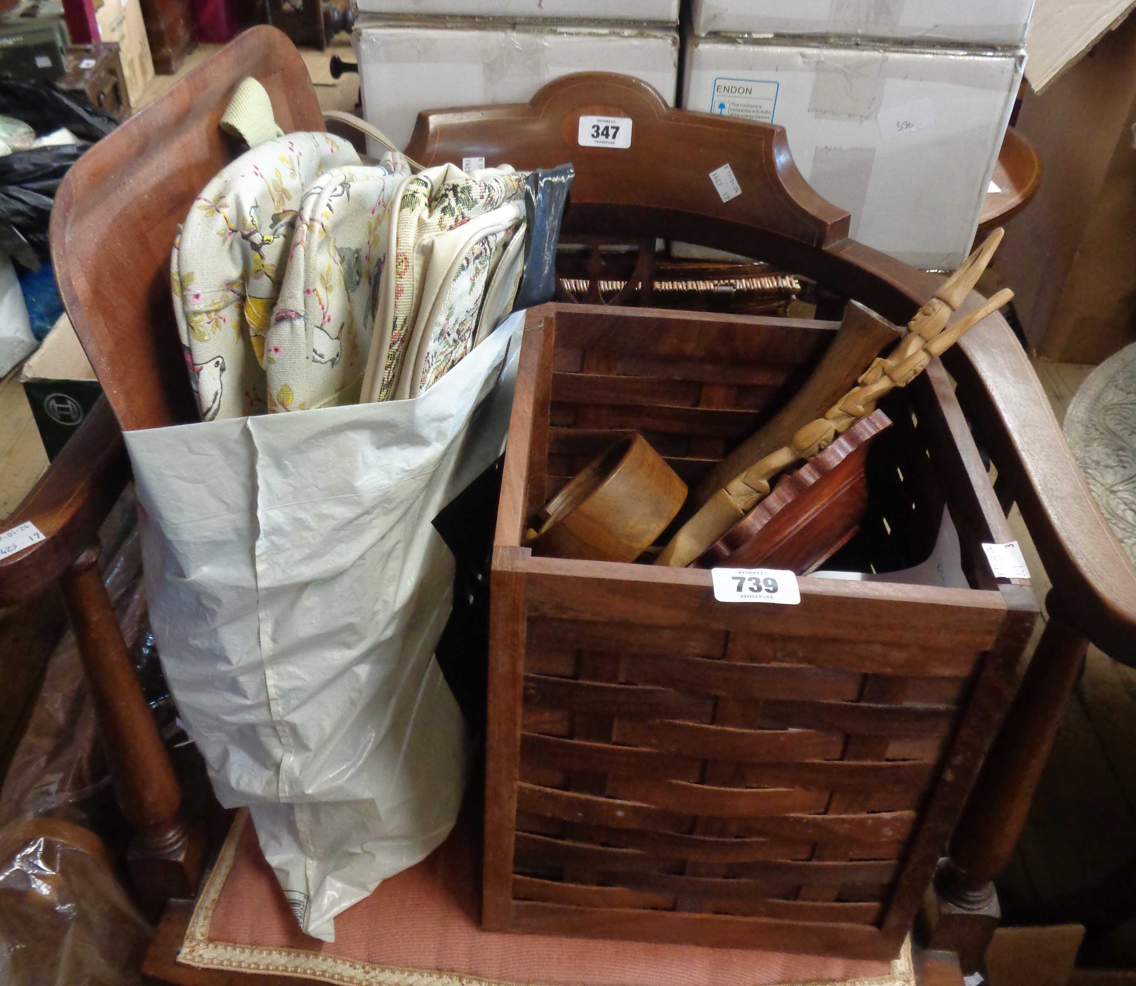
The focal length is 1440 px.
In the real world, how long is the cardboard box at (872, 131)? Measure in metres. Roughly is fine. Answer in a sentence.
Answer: The longest visible dimension of the cardboard box at (872, 131) is 0.3 m.
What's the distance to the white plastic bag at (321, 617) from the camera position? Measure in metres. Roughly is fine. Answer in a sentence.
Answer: The depth of the white plastic bag at (321, 617) is 1.1 m.
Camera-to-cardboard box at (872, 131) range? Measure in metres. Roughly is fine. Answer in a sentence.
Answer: The camera is separated from the cardboard box at (872, 131) by 1.4 m.
